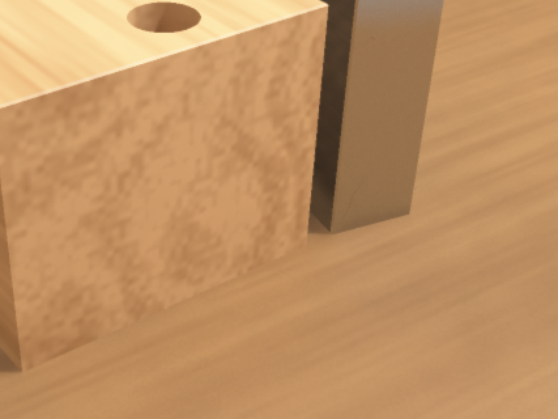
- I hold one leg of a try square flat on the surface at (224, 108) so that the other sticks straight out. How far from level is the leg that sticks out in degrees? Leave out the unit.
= 0
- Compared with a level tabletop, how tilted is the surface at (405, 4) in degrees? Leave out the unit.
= 90
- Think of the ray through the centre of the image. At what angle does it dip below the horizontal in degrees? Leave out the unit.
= 34
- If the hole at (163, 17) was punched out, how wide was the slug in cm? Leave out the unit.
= 1.6
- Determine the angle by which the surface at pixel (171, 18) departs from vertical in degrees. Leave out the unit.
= 0
